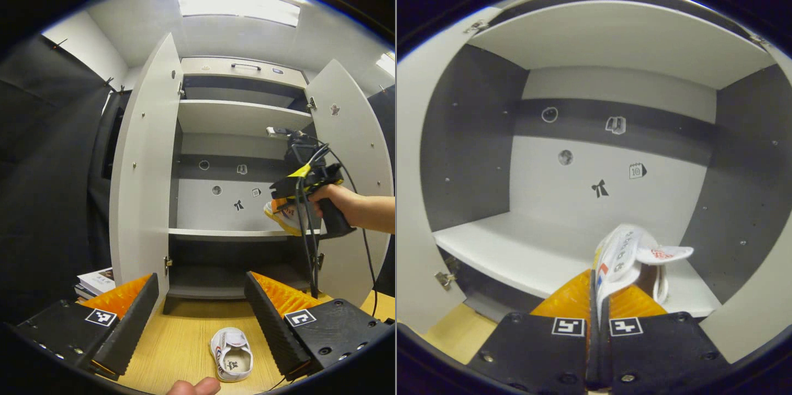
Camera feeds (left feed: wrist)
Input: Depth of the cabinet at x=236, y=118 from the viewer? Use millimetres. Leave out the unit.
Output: 552
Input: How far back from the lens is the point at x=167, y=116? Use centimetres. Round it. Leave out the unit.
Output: 39
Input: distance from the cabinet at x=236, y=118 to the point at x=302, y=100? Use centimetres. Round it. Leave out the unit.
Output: 29
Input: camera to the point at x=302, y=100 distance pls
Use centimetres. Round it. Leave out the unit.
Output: 49
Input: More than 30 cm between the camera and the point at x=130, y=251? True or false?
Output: false
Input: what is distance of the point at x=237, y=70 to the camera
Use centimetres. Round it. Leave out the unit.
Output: 48
